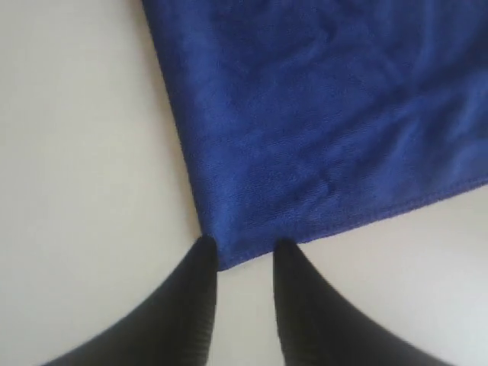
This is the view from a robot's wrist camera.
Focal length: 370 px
Is the gap between the fingertips and the blue towel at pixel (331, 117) smaller than 10 centimetres? -> No.
